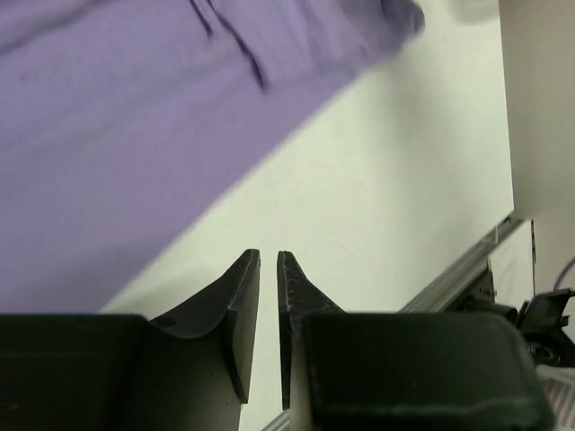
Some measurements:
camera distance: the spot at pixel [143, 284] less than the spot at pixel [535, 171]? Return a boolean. true
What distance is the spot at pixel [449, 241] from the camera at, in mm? 483
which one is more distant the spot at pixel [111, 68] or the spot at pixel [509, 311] spot at pixel [509, 311]
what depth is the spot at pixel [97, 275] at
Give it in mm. 208
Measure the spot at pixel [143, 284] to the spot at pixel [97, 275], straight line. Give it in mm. 28
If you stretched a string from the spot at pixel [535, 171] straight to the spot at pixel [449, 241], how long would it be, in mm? 310
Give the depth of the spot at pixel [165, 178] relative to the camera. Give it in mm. 230
